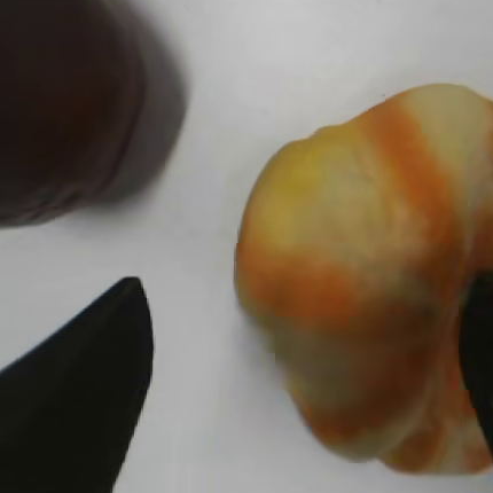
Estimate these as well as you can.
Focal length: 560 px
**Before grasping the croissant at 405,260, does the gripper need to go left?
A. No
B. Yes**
A.

